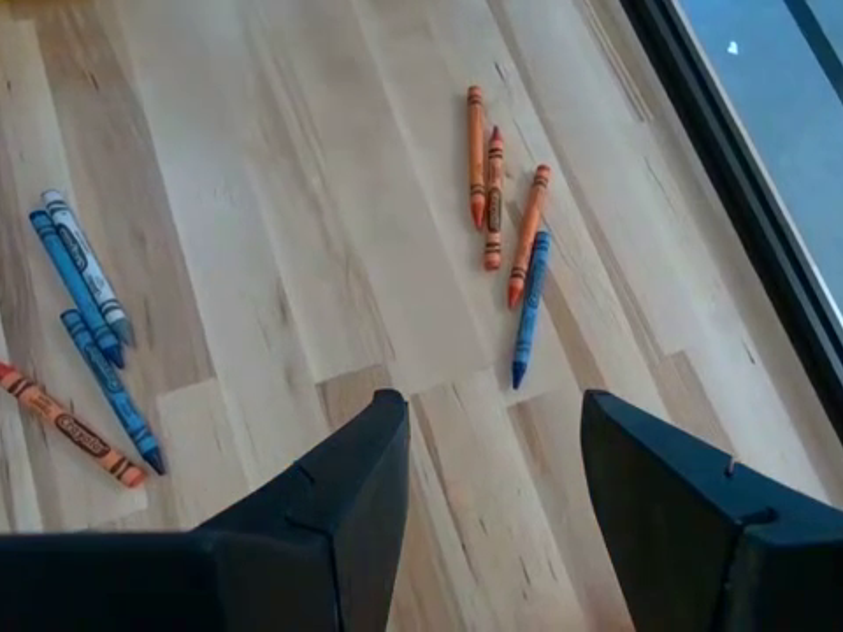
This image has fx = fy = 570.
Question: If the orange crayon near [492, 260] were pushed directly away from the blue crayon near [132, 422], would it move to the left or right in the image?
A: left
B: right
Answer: B

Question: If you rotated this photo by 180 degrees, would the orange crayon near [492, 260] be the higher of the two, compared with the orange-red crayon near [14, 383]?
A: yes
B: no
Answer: B

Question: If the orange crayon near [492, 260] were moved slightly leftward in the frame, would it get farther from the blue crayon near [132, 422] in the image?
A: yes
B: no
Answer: B

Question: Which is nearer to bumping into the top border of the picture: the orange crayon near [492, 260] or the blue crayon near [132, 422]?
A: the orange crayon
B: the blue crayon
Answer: A

